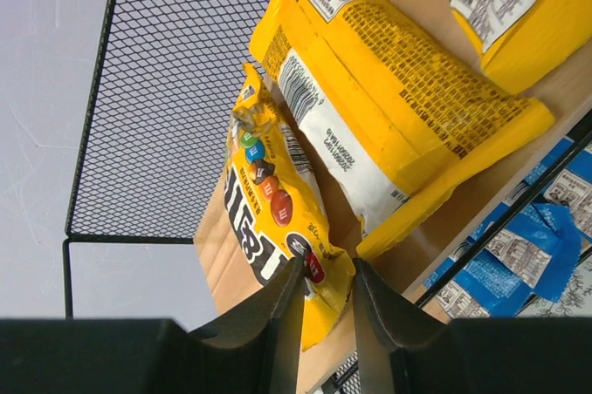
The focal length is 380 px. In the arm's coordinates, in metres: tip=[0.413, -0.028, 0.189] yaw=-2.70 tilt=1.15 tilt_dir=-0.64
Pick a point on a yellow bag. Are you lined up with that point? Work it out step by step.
Yellow bag: pixel (265, 187)
Going straight down, the gripper lands at: (487, 250)
Gap right in the picture: about -0.016 m
Gap up in the picture: about 0.029 m
Picture right, in the arm's axes = (cos(yaw), sin(yaw)) = (cos(-2.70), sin(-2.70)) = (-0.904, -0.427)
Picture up, in the arm's axes = (-sin(yaw), cos(yaw)) = (0.427, -0.904)
Move = gap right * picture right + gap up * picture up = -0.016 * (-0.904, -0.427) + 0.029 * (0.427, -0.904) = (0.027, -0.019) m
Target = tip + move = (0.413, -0.028) + (0.027, -0.019) = (0.440, -0.047) m
Length of the move = sqrt(0.027^2 + (-0.019)^2) = 0.033 m
Lined up (within 0.02 m)? 0.033 >= 0.02, so no
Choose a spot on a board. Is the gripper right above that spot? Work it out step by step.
Board: pixel (221, 253)
Going straight down, the gripper lands at: (487, 250)
Gap right in the picture: about -0.121 m
Gap up in the picture: about -0.001 m
Picture right, in the arm's axes = (cos(yaw), sin(yaw)) = (cos(-2.70), sin(-2.70)) = (-0.904, -0.427)
Picture up, in the arm's axes = (-sin(yaw), cos(yaw)) = (0.427, -0.904)
Move = gap right * picture right + gap up * picture up = -0.121 * (-0.904, -0.427) + (-0.001) * (0.427, -0.904) = (0.109, 0.053) m
Target = tip + move = (0.413, -0.028) + (0.109, 0.053) = (0.522, 0.025) m
Length of the move = sqrt(0.109^2 + 0.053^2) = 0.121 m
Lined up (within 0.02 m)? 0.121 >= 0.02, so no
